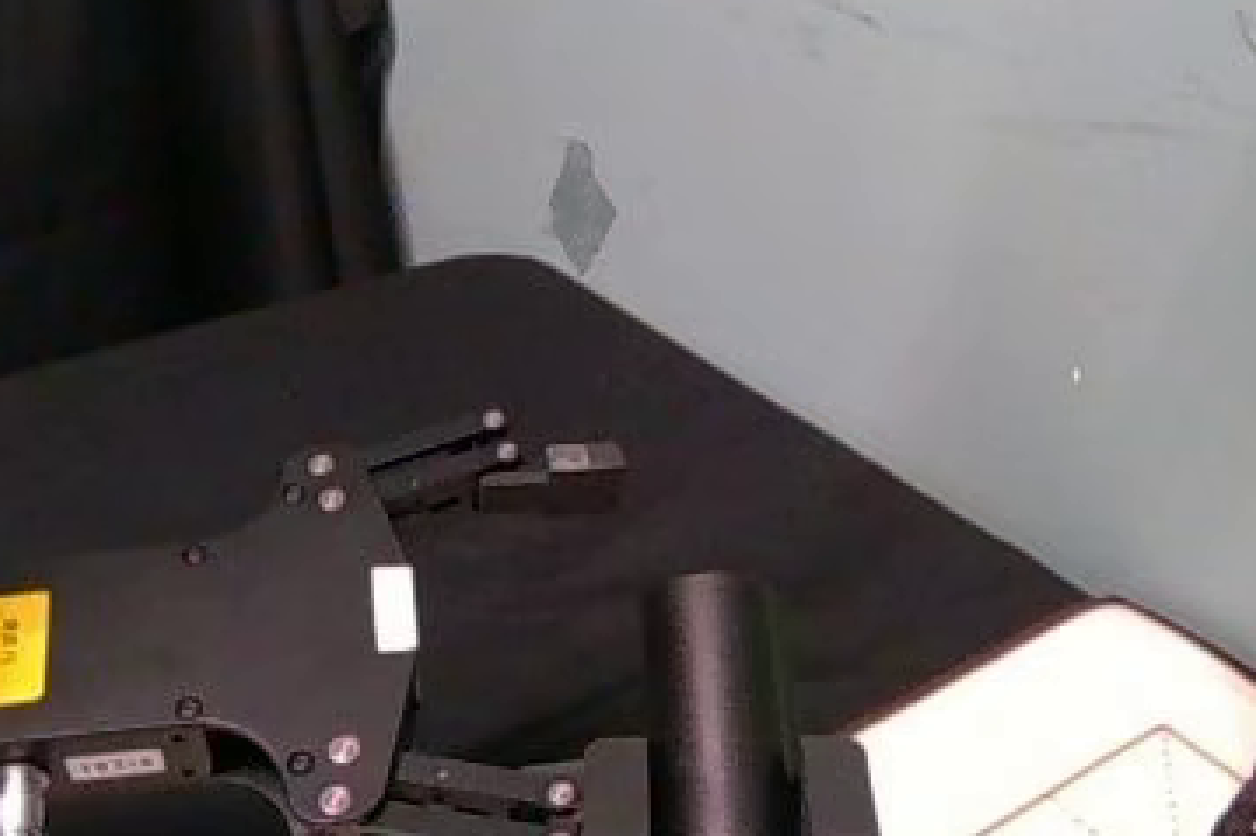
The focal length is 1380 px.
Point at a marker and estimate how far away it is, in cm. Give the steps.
Position in the image: (725, 715)
Edge pixels: (651, 819), (797, 815)
Size in pixels = √((797 - 651)² + (819 - 815)²) = 146 px
Real size ≈ 1.7 cm
Distance = focal length × real size / size in pixels = 1380 × 1.7 / 146 = 16.1 cm
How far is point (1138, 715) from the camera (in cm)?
42.8
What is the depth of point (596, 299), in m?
0.719
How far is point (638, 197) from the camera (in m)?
0.698
